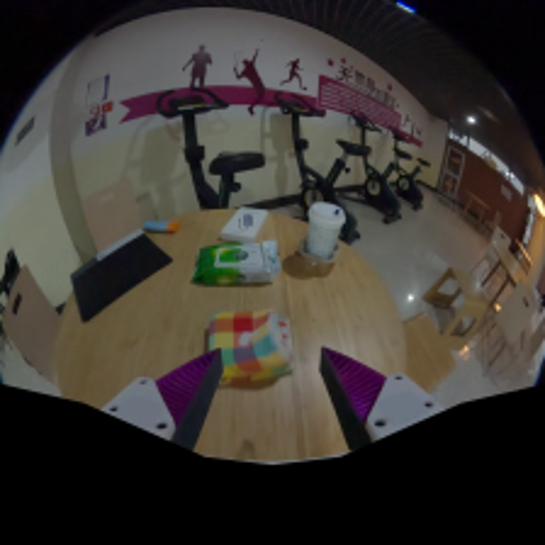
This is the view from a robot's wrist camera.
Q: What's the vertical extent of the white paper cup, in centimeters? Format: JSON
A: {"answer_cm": 15.5}
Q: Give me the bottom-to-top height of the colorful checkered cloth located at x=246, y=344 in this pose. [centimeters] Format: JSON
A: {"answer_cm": 6.9}
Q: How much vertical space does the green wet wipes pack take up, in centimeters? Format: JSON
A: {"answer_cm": 4.8}
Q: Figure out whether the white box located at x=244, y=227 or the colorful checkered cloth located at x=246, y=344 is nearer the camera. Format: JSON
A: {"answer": "colorful checkered cloth"}
